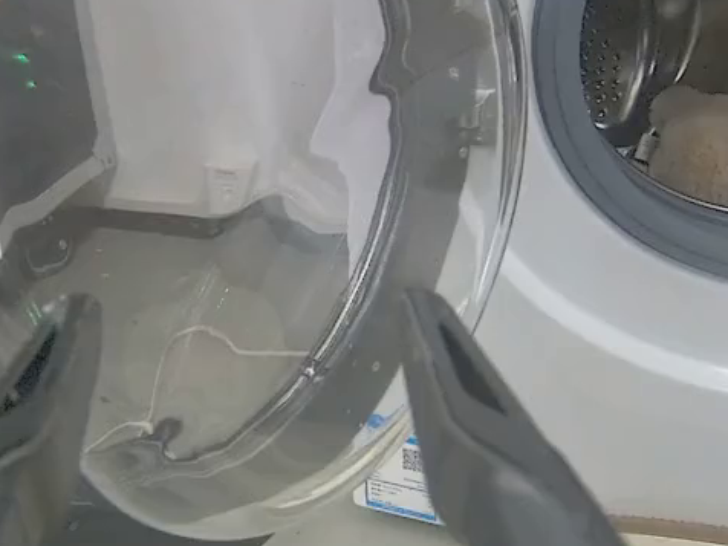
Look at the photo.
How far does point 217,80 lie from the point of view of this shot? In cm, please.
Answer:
About 27.5 centimeters.
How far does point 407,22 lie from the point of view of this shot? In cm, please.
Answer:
About 31.0 centimeters.
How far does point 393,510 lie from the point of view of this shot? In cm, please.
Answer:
About 74.7 centimeters.
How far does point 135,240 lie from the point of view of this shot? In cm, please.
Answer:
About 26.3 centimeters.
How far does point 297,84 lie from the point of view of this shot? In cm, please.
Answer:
About 29.5 centimeters.
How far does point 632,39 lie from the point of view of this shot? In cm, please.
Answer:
About 85.1 centimeters.
